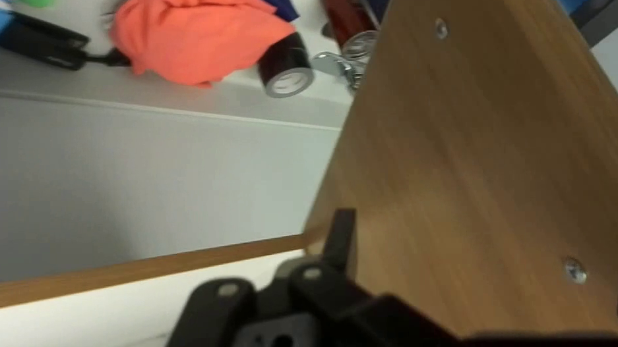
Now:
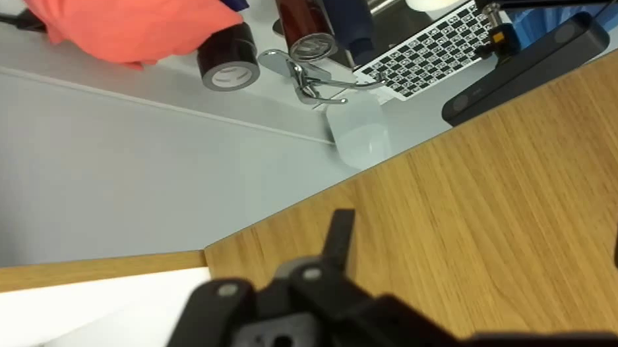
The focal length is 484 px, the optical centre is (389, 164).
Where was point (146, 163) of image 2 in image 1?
[229, 171]
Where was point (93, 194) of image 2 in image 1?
[190, 202]
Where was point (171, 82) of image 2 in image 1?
[238, 95]
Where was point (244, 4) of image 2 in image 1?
[295, 15]
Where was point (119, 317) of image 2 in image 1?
hidden
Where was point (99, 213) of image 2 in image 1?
[197, 218]
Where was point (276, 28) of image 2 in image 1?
[325, 32]
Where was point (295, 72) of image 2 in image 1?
[344, 71]
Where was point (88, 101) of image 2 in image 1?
[174, 122]
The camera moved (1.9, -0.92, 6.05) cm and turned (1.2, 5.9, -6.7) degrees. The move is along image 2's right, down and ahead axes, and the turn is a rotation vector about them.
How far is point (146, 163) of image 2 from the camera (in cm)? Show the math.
In image 1: (229, 171)
Lens distortion: small
Corrected for the turn = (229, 171) rotated by (-1.2, -5.9, 6.7) degrees = (171, 159)
Parallax in x = 171 - 146 = 25 px
Pixels from centre = 171 - 389 = -218 px
Depth = (focal length × move right - pixels from centre × move ahead) / parallax = (484 × 1.9 - (-218) × 6.05) / 25 = (919.6 - (-1318.9)) / 25 = 2238.5 / 25 = 89.5 cm
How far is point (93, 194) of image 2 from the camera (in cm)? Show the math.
In image 1: (190, 202)
Lens distortion: small
Corrected for the turn = (190, 202) rotated by (-1.2, -5.9, 6.7) degrees = (125, 187)
Parallax in x = 125 - 93 = 32 px
Pixels from centre = 125 - 389 = -264 px
Depth = (focal length × move right - pixels from centre × move ahead) / parallax = (484 × 1.9 - (-264) × 6.05) / 32 = (919.6 - (-1597.2)) / 32 = 2516.8 / 32 = 78.7 cm
